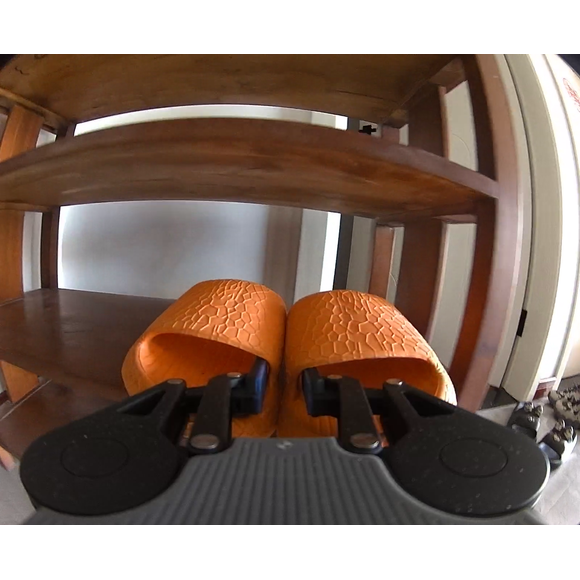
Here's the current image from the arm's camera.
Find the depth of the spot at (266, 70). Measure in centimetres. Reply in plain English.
The camera sees the spot at (266, 70) at a depth of 29.1 cm.
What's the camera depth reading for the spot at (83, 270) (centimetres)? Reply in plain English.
The distance from the camera to the spot at (83, 270) is 50.9 cm.
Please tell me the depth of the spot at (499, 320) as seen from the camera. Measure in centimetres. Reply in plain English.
The scene depth at the spot at (499, 320) is 18.8 cm.
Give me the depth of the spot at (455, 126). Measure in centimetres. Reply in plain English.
In camera coordinates, the spot at (455, 126) has a depth of 75.4 cm.
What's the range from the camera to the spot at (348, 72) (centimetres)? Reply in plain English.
As far as I can tell, the spot at (348, 72) is 27.6 cm from the camera.
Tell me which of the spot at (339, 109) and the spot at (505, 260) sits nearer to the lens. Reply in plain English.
Between the spot at (505, 260) and the spot at (339, 109), the nearer to the camera turns out to be the spot at (505, 260).
